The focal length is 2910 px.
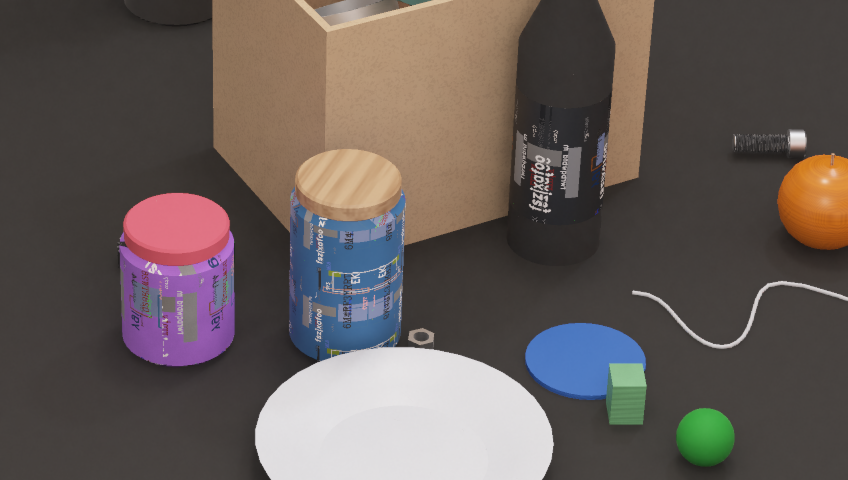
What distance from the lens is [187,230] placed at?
2176mm

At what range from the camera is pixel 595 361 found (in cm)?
223.5

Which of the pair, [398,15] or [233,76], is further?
[233,76]

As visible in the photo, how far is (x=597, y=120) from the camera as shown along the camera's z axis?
2278 mm

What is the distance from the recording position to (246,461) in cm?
212.8

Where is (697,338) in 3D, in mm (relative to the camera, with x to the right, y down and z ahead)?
(213, 77, 2267)

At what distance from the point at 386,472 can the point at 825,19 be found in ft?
2.58

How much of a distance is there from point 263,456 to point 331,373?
0.12m

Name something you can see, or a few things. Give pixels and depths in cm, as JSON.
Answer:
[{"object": "jar", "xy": [346, 254], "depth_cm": 216.0}]

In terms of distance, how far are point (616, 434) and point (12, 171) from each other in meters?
0.59

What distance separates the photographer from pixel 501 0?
2276 mm

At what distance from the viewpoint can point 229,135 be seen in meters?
2.43

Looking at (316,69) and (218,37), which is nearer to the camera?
(316,69)

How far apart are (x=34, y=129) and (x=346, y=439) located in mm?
499

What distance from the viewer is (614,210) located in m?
2.41

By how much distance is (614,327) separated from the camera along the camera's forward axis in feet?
7.48

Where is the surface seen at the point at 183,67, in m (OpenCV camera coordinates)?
(-0.213, -0.153, 2.577)
